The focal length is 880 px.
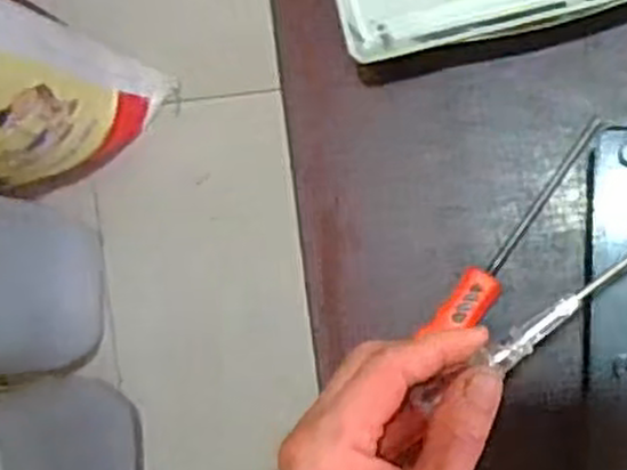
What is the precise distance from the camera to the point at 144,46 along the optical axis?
5.333ft

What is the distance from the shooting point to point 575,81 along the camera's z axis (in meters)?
0.54

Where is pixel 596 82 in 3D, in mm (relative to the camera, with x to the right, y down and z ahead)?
(175, -96, 533)

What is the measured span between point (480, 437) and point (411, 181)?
0.795 feet

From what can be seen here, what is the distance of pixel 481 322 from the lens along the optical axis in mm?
523

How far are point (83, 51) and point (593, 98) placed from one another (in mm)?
874

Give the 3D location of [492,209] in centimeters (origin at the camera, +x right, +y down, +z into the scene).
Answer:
(11.2, -1.6, 54.2)

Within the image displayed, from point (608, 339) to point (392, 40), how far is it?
0.719 ft

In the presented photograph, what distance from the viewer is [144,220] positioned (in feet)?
4.67

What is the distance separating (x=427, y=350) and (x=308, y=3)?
289 millimetres

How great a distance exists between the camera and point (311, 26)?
575 mm

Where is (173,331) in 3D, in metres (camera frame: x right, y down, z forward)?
(-0.202, 0.153, 1.448)

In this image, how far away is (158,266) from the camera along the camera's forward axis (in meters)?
1.44

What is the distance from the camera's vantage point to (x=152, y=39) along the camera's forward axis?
5.382 feet

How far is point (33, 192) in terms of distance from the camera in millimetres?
1347

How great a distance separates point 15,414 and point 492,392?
2.997 ft

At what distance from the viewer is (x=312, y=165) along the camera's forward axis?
574 mm

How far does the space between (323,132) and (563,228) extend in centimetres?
16.1
